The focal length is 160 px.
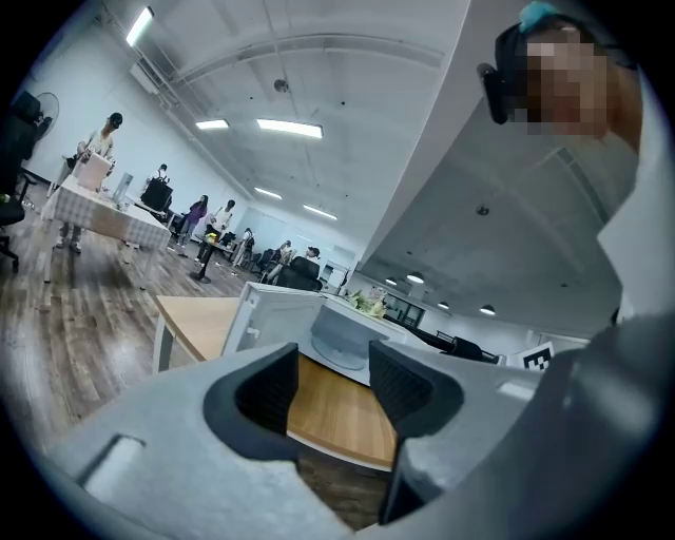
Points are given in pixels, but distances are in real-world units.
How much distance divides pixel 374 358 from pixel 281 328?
335 millimetres

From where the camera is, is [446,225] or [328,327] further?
[446,225]

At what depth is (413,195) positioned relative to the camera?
1404 millimetres

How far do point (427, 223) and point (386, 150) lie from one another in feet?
5.585

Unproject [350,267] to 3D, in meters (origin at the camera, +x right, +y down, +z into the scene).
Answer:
(0.453, 0.017, 5.202)

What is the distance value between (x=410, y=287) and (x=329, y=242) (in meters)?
3.234

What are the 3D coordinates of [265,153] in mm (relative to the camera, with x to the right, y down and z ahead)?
(-1826, -2898, 3346)

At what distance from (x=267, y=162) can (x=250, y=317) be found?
4858mm

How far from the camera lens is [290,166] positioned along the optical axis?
141.11 inches

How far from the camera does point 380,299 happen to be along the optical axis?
24.78 inches

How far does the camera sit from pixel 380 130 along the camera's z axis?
79.29 inches

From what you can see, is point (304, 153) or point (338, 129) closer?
point (338, 129)

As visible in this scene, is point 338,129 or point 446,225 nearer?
point 338,129

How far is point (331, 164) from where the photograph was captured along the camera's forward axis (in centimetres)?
312.7

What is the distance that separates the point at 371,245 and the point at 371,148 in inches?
75.54

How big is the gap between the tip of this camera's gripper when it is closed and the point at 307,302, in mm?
349

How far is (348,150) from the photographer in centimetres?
263.1

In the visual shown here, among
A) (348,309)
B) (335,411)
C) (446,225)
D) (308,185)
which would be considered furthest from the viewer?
(308,185)

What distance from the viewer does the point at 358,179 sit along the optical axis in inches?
129.32

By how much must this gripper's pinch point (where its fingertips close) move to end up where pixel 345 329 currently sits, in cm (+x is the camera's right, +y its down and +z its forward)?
(3.6, 27.3, 68.1)

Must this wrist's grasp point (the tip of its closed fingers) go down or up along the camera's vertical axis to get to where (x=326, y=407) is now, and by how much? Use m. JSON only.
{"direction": "down", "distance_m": 0.323}

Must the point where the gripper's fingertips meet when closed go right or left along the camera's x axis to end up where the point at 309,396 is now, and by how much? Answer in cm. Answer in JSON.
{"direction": "left", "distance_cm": 8.3}

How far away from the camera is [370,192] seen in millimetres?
3479

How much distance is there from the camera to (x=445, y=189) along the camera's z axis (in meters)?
2.169

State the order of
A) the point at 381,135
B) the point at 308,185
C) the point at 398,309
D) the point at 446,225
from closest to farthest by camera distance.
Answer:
1. the point at 381,135
2. the point at 446,225
3. the point at 308,185
4. the point at 398,309

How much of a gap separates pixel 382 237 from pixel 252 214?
4.801 metres

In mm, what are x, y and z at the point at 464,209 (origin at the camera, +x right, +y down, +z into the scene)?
(2252, -1017, 2272)
